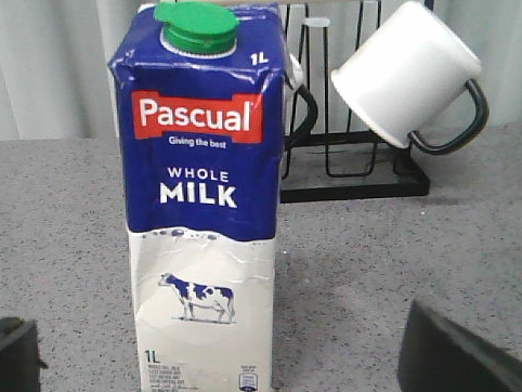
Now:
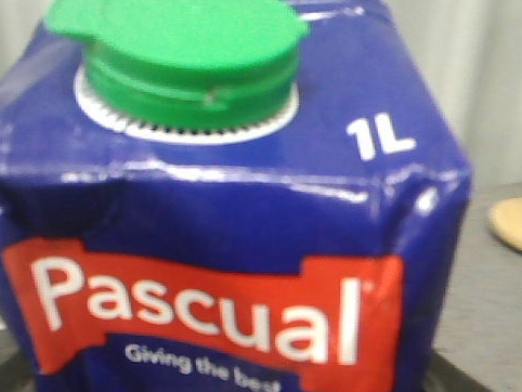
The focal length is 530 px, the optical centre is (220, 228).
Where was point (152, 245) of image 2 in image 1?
moved
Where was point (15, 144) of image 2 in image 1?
moved
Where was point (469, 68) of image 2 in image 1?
out of view
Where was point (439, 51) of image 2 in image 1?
out of view
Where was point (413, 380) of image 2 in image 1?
on the gripper
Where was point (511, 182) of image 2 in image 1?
out of view
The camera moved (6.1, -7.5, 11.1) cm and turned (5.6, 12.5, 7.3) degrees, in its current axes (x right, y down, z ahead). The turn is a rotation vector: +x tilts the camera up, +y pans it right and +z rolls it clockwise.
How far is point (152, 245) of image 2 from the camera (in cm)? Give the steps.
Same point in image 1: it moved, so can't triangulate
Depth by eye ≈ 6.3 cm
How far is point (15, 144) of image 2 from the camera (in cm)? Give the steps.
Same point in image 1: it moved, so can't triangulate
Depth by eye ≈ 6.3 cm
